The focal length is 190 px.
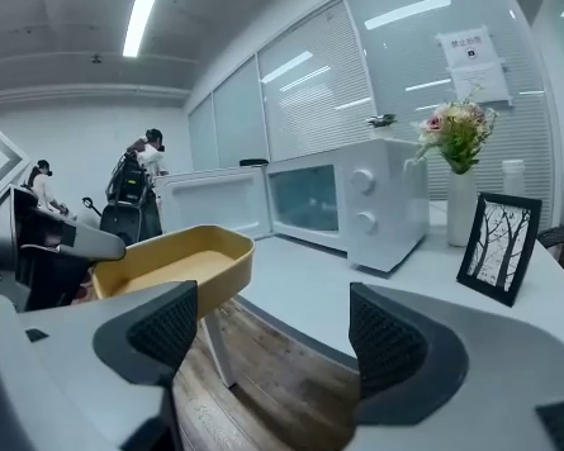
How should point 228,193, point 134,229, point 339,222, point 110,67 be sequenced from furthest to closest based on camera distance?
point 110,67
point 134,229
point 228,193
point 339,222

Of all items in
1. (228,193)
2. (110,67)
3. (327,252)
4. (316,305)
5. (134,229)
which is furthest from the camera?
(110,67)

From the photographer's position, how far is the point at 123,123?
2366 mm

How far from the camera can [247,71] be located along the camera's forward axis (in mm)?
1722

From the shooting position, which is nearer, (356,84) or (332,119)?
(356,84)

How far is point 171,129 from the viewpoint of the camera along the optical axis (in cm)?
292.9

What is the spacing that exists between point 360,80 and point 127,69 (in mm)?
3759

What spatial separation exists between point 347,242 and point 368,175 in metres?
0.145

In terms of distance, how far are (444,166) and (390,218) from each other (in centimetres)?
97.9

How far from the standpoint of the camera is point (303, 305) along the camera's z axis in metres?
0.309

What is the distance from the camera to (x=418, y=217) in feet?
1.327

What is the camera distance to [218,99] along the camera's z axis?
2227 millimetres

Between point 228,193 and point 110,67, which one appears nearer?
point 228,193

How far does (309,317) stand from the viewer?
0.921 ft

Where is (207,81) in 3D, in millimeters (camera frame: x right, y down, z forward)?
(-1150, -2196, 2297)

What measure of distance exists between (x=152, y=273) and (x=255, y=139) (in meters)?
2.000

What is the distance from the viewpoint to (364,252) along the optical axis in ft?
1.191

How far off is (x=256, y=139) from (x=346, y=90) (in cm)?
108.7

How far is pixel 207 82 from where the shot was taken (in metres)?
2.307

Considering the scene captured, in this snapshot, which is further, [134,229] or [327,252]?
[134,229]

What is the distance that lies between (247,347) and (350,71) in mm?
1951

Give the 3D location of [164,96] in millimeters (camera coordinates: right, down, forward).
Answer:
(-2153, -2281, 2603)

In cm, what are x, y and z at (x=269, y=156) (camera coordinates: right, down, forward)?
(-12.5, -70.1, 185.4)
